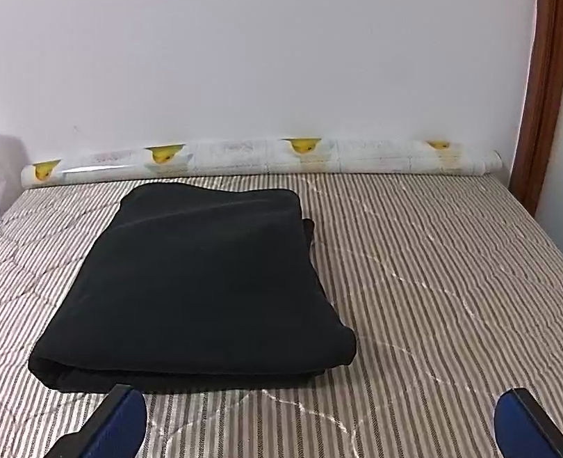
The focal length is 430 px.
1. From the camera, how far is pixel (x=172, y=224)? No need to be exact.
~20 inches
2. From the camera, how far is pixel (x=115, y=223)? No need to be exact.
~21 inches
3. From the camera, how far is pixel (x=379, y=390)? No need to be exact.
~13 inches
